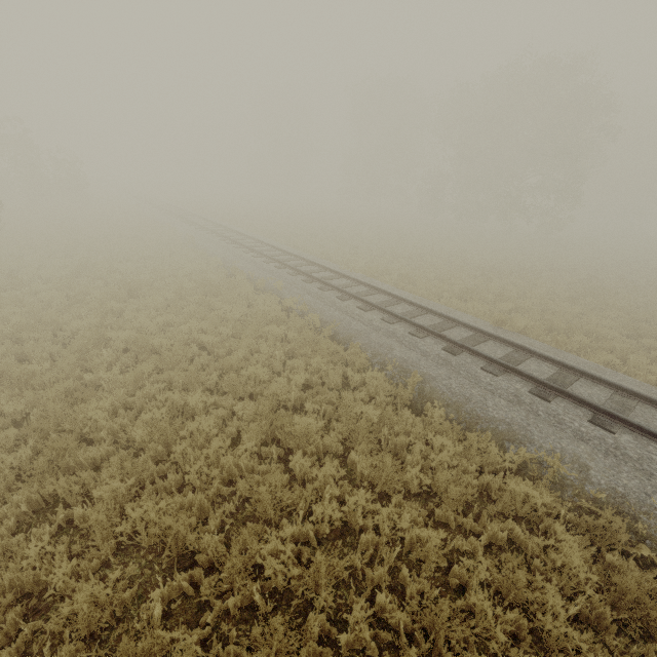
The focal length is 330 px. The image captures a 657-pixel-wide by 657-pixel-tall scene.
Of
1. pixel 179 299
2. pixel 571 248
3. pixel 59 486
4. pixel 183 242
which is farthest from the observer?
pixel 571 248

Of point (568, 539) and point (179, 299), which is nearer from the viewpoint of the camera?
point (568, 539)

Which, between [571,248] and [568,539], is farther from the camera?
[571,248]

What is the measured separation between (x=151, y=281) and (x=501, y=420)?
46.1 ft

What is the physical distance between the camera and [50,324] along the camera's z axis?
32.6 feet

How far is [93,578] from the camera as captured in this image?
13.2 feet

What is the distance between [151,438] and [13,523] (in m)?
2.05

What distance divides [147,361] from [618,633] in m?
9.78

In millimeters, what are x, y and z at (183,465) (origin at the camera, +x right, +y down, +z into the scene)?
(-2600, 2453, 5879)

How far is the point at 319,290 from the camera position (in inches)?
538

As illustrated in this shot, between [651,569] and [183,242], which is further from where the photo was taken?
[183,242]

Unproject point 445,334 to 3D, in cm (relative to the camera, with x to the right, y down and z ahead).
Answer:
(375, 18, 1056)

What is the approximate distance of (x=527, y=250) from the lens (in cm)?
2714

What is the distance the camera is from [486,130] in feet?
111

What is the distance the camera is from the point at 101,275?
547 inches

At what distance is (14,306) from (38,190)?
90.3 ft

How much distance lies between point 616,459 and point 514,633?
4.04 m

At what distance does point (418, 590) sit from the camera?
436 cm

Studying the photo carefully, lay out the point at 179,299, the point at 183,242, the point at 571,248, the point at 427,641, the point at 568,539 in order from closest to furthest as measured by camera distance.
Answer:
the point at 427,641 < the point at 568,539 < the point at 179,299 < the point at 183,242 < the point at 571,248

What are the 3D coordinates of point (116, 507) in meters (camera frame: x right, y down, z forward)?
(-3.21, 2.71, 4.98)
